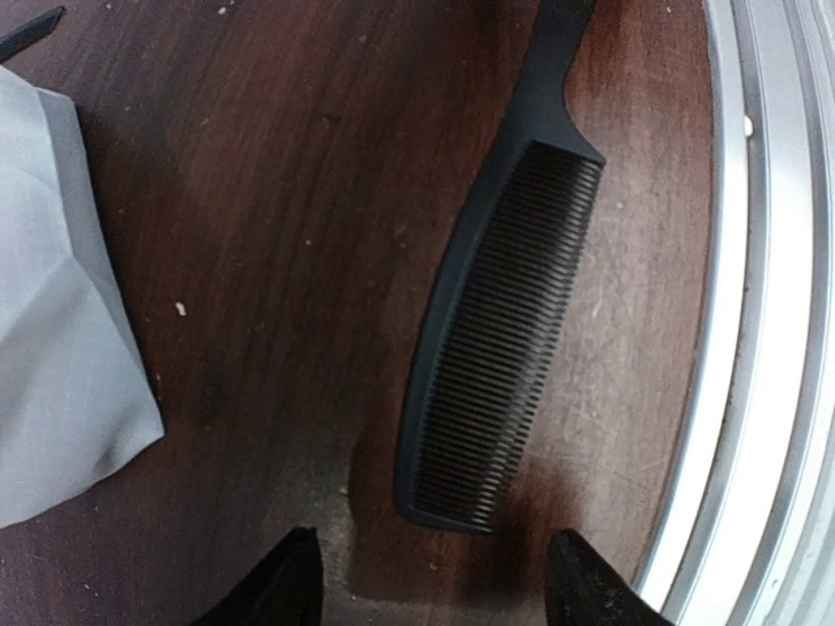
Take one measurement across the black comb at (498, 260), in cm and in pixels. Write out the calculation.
Real size: about 3.4 cm
Endpoints: (449, 246), (572, 281)
Size in the image = sqrt((572 - 449)^2 + (281 - 246)^2) = 128 px
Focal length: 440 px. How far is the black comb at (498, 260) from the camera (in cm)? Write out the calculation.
Distance = focal length * real size / size in the image = 440 * 3.4 / 128 = 11.7 cm
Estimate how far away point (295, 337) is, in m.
0.120
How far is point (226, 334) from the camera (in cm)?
12.3
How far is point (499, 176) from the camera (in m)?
0.117
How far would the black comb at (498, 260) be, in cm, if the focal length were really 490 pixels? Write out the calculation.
Distance = focal length * real size / size in the image = 490 * 3.4 / 128 = 13.0 cm
